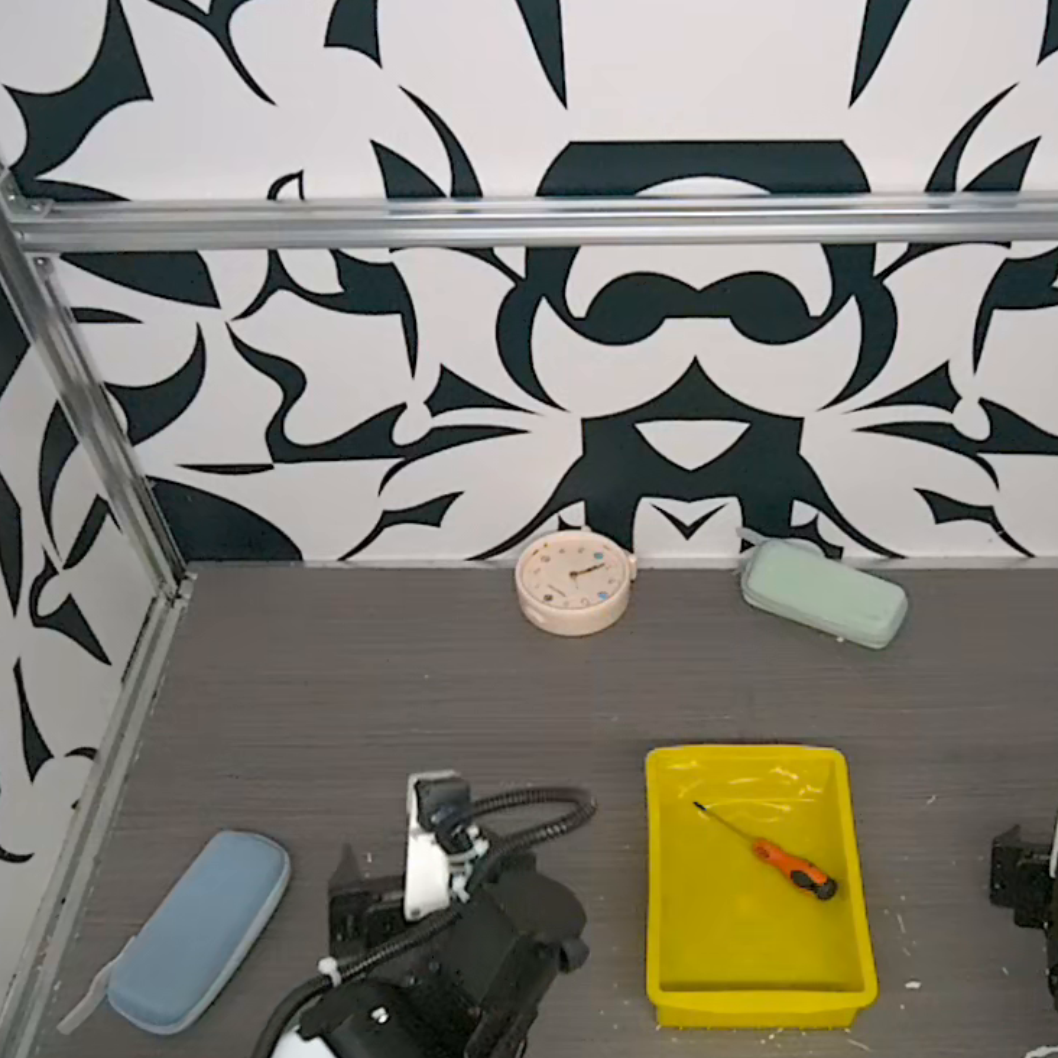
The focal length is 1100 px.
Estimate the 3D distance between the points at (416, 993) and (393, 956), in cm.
2.5
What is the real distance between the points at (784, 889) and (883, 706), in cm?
26.0
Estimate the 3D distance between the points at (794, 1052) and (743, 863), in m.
0.178
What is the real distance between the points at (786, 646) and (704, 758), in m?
0.225
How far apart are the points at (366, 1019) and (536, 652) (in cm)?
61.9
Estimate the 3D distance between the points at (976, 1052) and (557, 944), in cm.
44.8
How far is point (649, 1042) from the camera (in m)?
0.897
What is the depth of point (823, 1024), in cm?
88.9
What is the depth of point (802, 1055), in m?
0.886
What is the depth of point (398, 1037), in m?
0.586
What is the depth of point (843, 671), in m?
1.163
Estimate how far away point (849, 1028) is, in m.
0.895
